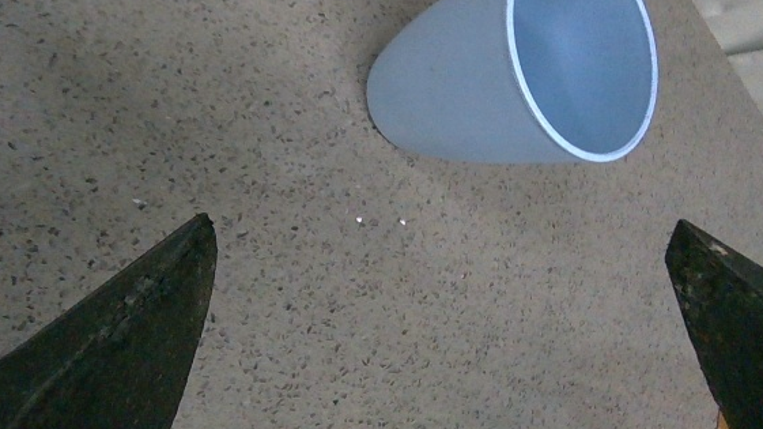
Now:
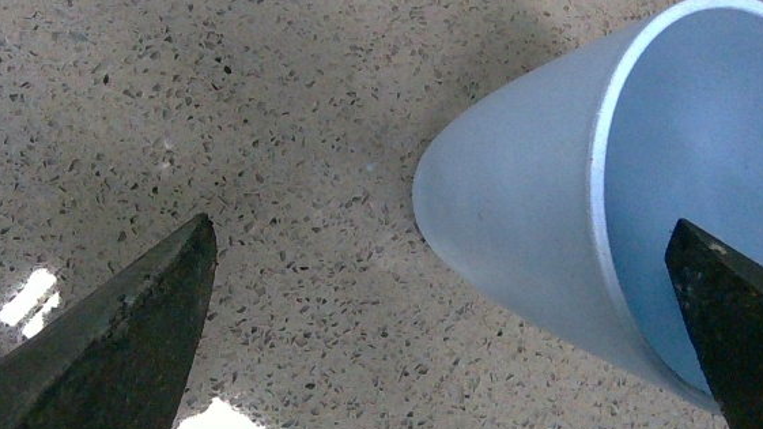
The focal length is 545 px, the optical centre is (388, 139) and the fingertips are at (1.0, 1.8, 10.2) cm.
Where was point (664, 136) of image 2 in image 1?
[540, 36]
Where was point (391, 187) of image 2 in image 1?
[350, 86]
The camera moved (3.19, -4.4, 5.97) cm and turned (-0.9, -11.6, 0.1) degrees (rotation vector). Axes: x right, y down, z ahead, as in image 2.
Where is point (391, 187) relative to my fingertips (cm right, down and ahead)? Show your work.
In image 1: (350, 86)
Lens distortion: small
Corrected for the turn = (350, 86) rotated by (0.9, 11.6, -0.1) degrees = (461, 77)
Shift in y = 77 − 187 = -110 px
Pixels from centre = 77 − 139 = -62 px
Depth = (focal length × move down − pixels from centre × move ahead) ÷ shift = (545 × (-4.4) − (-62) × 5.97) ÷ (-110) = (-2398 − (-370.14)) ÷ (-110) = -2027.86 ÷ (-110) = 18.4 cm
Right of the camera = (x − centre x) × depth ÷ focal length = (391 − 388) × 18.4 ÷ 545 = 0.1 cm
Down from the camera = (y − centre y) × depth ÷ focal length = (187 − 139) × 18.4 ÷ 545 = 1.6 cm
From the fingertips = (right, down, depth) − fingertips = (0.1, 1.6, 18.4) − (1.0, 1.8, 10.2) = (-0.9, -0.2, 8.2) cm
Between the fingers? no
